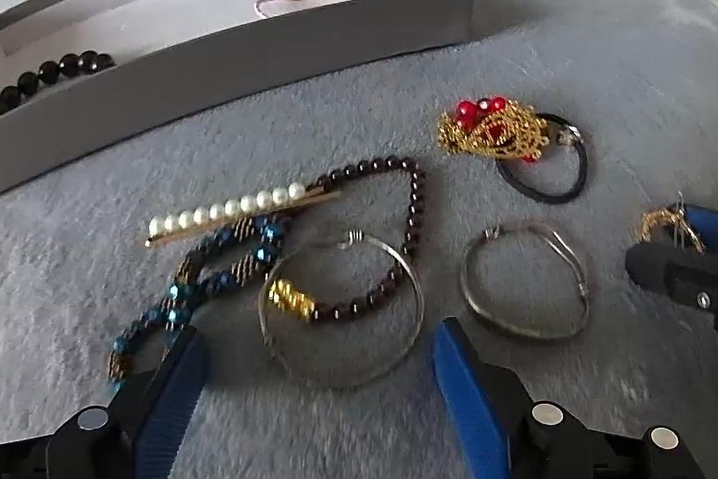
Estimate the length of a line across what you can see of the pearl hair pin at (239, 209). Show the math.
Real span: about 6.4 cm
Endpoints: (147, 233), (322, 188)
Span in the image = sqrt((322 - 147)^2 + (233 - 188)^2) = 181 px
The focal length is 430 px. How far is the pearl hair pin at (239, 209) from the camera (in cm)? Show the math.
Distance from the camera = focal length * real span / span in the image = 430 * 6.4 / 181 = 15.2 cm
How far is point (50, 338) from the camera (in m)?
0.119
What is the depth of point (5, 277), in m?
0.133
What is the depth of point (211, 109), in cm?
18.8
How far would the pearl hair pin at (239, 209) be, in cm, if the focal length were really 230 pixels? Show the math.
Distance from the camera = focal length * real span / span in the image = 230 * 6.4 / 181 = 8.1 cm
